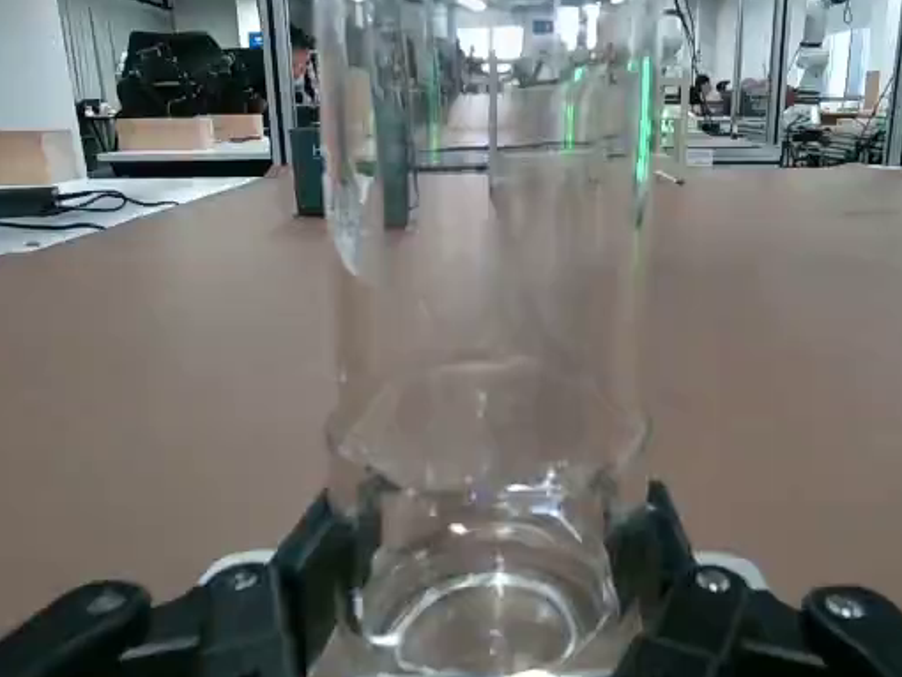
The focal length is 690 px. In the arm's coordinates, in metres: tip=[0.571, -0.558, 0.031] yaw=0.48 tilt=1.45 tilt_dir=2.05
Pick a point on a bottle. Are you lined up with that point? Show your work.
Bottle: at (487, 2)
Spot straight below the gripper: (504, 646)
Error right in the image: about 0.003 m
Error up in the image: about -0.026 m (measured parallel to the ground, though from here the point appears above the landing spot)
Image right, in the arm's axes = (cos(yaw), sin(yaw)) = (cos(0.48), sin(0.48)) = (0.887, 0.462)
Image up, in the arm's axes = (-sin(yaw), cos(yaw)) = (-0.462, 0.887)
Move = error right * image right + error up * image up = 0.003 * (0.887, 0.462) + (-0.026) * (-0.462, 0.887) = (0.015, -0.022) m
New position = tip + move = (0.571, -0.558) + (0.015, -0.022) = (0.586, -0.580) m
Distance to move = sqrt(0.015^2 + (-0.022)^2) = 0.027 m
Lined up (within 0.02 m)? 0.027 >= 0.02, so no
